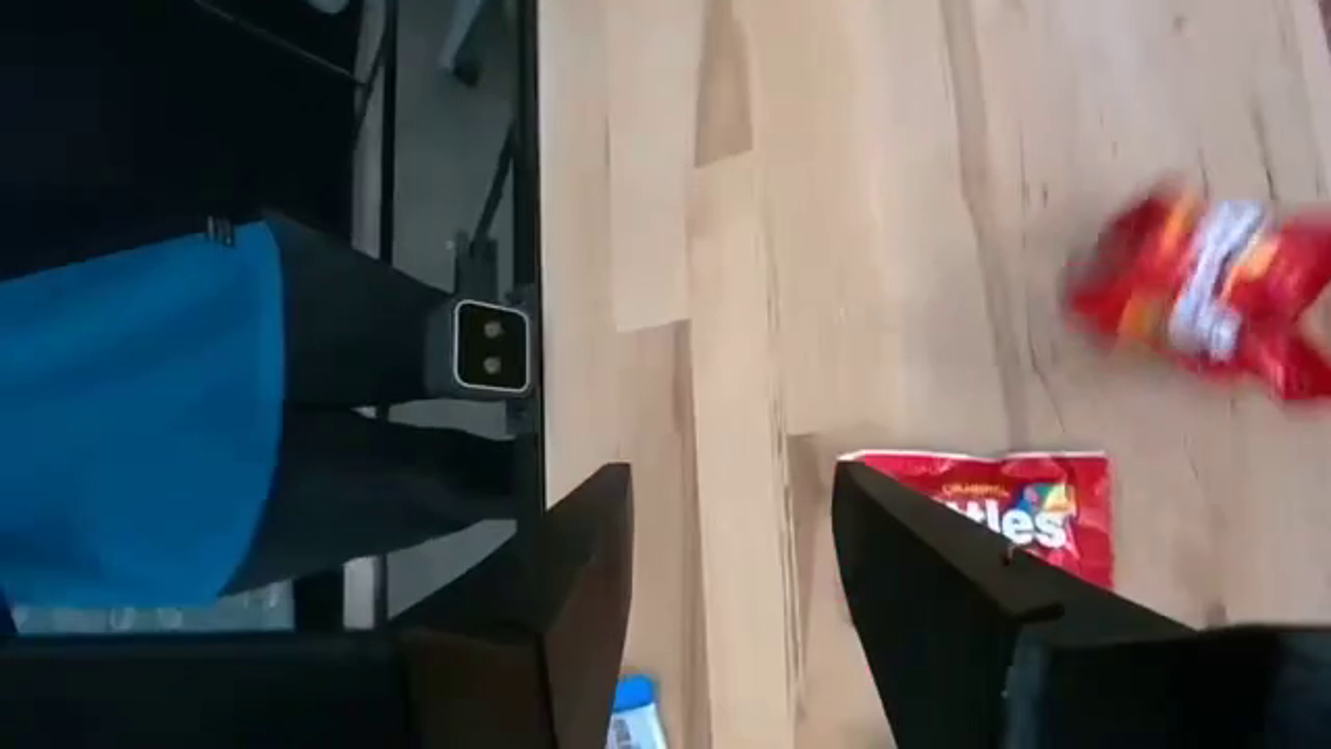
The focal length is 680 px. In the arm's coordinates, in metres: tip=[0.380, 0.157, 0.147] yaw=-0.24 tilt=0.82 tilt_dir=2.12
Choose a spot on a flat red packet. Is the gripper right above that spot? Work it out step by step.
Flat red packet: at (1024, 512)
Going straight down, the gripper lands at: (978, 494)
Error right in the picture ≈ 0.014 m
Error up in the picture ≈ -0.005 m
Picture right, in the arm's axes = (cos(yaw), sin(yaw)) = (cos(-0.24), sin(-0.24)) = (0.971, -0.238)
Picture up, in the arm's axes = (-sin(yaw), cos(yaw)) = (0.238, 0.971)
Move = error right × picture right + error up × picture up = 0.014 × (0.971, -0.238) + (-0.005) × (0.238, 0.971) = (0.012, -0.008) m
Target = tip + move = (0.380, 0.157) + (0.012, -0.008) = (0.392, 0.149) m
Distance to move = √(0.012² + (-0.008)²) = 0.014 m
Lined up (within 0.02 m)? 0.014 < 0.02, so yes
